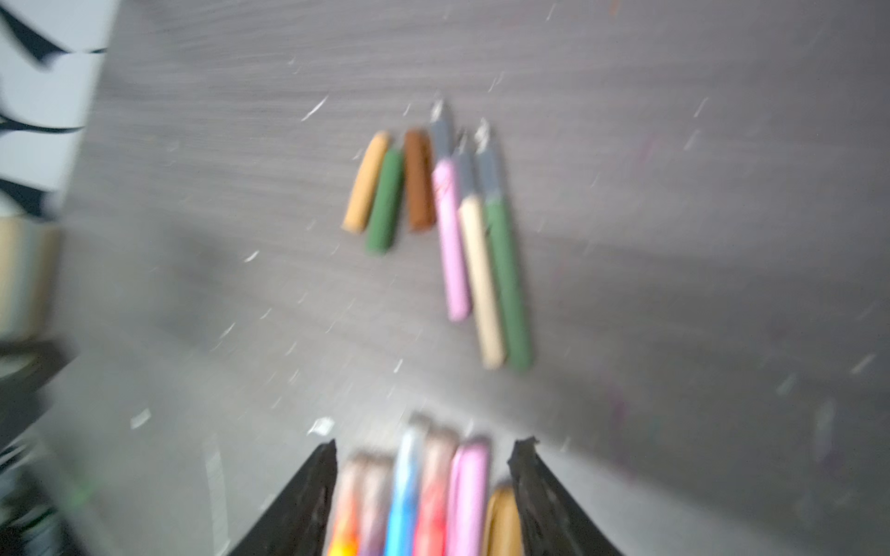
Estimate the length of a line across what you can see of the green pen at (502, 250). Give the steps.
Actual span ≈ 13.2 cm
Edge pixels: (481, 120), (522, 369)
Span in the image = √((522 − 481)² + (369 − 120)²) = 252 px
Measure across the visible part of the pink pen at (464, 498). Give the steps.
Actual span ≈ 1.8 cm
Edge pixels: (449, 497), (486, 500)
Span in the image = √((486 − 449)² + (500 − 497)²) = 37 px
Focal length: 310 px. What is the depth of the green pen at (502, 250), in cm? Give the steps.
Distance = focal length × actual span ÷ span in the image = 310 × 13.2 ÷ 252 = 16.2 cm
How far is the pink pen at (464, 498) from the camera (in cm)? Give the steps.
Distance = focal length × actual span ÷ span in the image = 310 × 1.8 ÷ 37 = 15.1 cm
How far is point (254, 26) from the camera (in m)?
0.290
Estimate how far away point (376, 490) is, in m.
0.169
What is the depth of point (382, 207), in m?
0.184
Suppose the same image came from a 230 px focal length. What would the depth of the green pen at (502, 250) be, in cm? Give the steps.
Distance = focal length × actual span ÷ span in the image = 230 × 13.2 ÷ 252 = 12.0 cm
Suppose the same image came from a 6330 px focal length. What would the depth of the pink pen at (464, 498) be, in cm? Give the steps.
Distance = focal length × actual span ÷ span in the image = 6330 × 1.8 ÷ 37 = 307.9 cm
